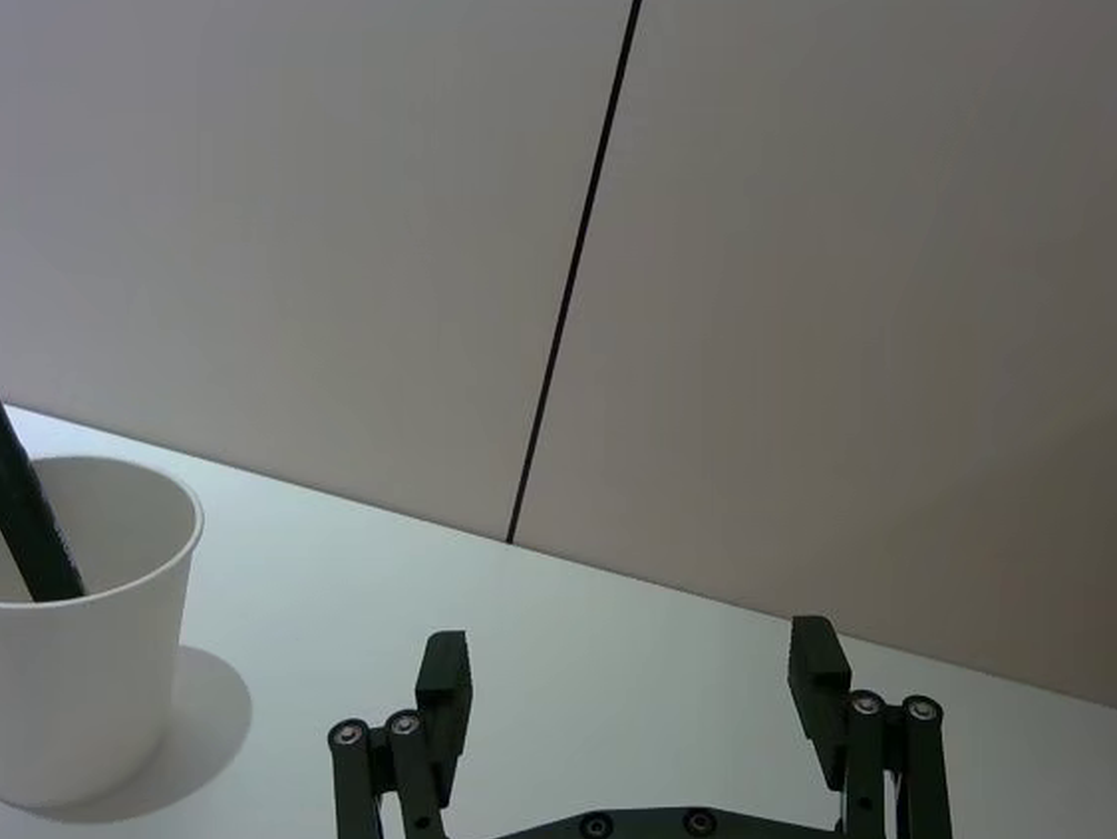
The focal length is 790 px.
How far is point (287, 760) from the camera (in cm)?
34.4
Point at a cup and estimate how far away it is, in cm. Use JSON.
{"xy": [74, 671], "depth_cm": 26.0}
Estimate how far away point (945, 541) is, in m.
0.48
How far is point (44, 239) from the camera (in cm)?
46.0
